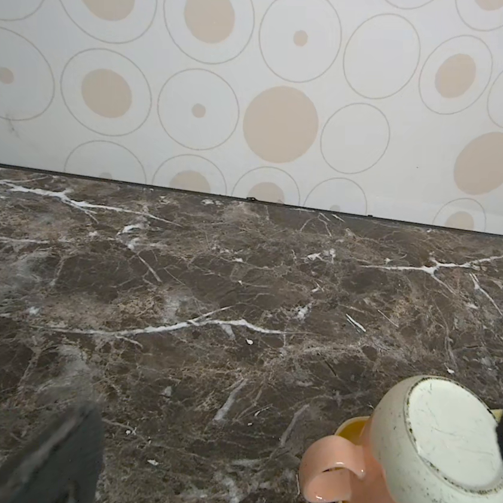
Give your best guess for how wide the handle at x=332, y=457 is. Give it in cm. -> Around 4.2 cm
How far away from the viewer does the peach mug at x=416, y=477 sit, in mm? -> Around 221 mm
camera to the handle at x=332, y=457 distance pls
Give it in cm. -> Around 25.0 cm
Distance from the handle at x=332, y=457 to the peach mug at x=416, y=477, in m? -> Around 0.053 m
